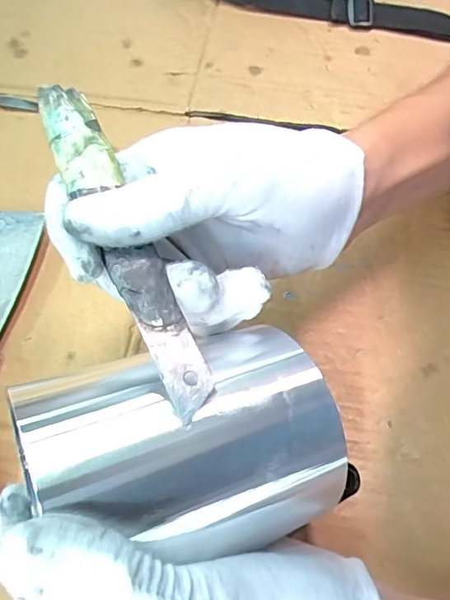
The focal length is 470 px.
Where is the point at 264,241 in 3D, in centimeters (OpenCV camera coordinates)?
(1.7, -2.5, 20.5)

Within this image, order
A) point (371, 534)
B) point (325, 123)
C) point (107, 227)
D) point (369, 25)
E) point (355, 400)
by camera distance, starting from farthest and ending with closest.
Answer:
point (369, 25) → point (325, 123) → point (355, 400) → point (371, 534) → point (107, 227)

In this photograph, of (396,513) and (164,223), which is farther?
(396,513)

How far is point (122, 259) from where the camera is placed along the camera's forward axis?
0.17 metres

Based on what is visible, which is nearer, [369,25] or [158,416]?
[158,416]

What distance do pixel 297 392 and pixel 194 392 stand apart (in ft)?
0.19

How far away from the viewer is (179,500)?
0.537 ft

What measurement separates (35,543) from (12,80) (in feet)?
1.21

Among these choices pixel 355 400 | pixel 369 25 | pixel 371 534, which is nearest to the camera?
pixel 371 534

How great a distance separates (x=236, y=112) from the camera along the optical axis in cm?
35.4

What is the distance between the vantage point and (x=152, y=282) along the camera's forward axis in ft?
0.57

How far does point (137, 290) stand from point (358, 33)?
0.35 meters

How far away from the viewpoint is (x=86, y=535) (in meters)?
0.12

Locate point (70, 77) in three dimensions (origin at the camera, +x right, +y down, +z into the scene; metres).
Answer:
(-0.124, -0.178, 0.380)

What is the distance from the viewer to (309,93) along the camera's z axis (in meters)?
0.37

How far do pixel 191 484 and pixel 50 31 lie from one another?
39.5 centimetres

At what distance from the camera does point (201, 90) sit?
36.9 centimetres

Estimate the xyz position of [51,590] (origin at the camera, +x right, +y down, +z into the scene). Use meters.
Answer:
(-0.043, 0.073, 0.118)

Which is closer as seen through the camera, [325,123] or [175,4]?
[325,123]

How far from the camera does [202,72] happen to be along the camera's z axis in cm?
37.7

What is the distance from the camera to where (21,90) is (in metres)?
0.37

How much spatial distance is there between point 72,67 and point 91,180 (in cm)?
25.1

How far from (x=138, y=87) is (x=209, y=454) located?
0.30 meters
